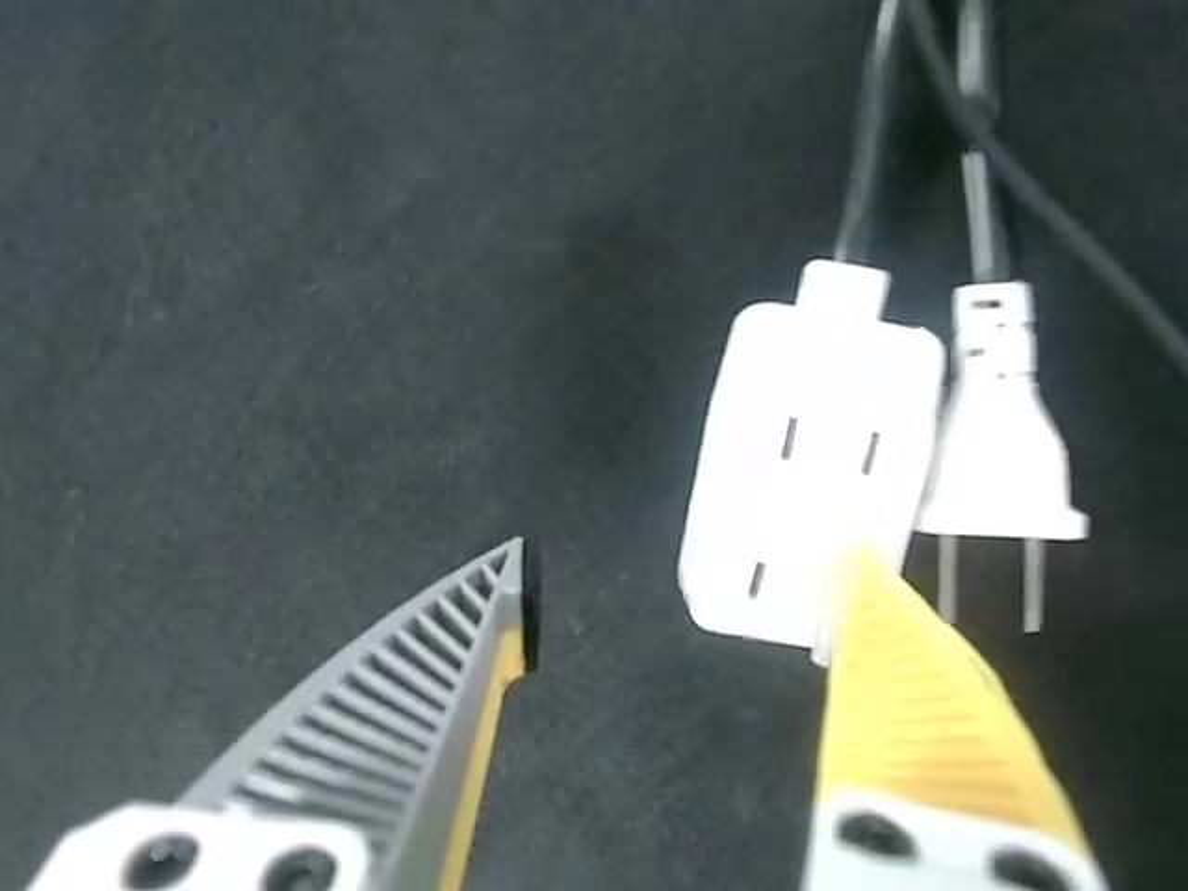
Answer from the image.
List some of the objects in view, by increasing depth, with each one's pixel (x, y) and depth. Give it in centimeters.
1. white electrical plug: [819, 429]; 11.6 cm
2. white electrical plug: [1001, 464]; 12.3 cm

